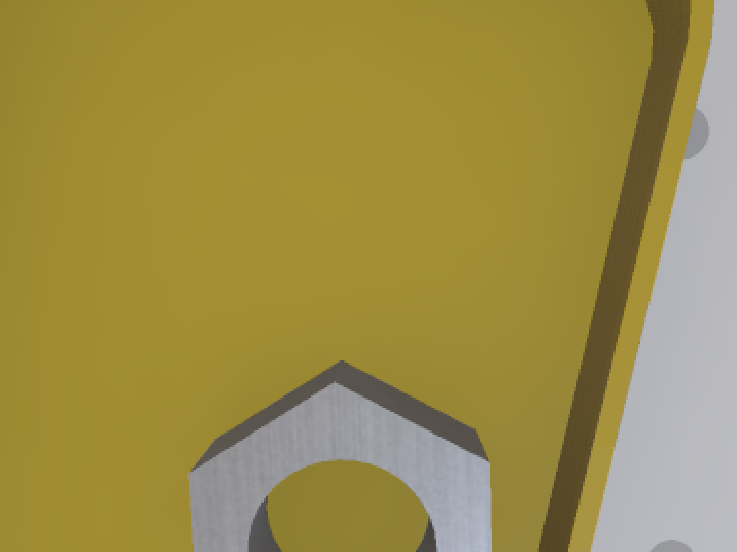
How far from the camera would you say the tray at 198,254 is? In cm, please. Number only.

14.3

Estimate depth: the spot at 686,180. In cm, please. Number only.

14.4

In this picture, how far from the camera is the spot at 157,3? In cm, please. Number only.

14.1

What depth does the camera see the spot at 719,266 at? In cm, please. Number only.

14.5

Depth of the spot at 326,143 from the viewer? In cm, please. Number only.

14.2

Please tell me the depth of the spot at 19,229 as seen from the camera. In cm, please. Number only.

14.3

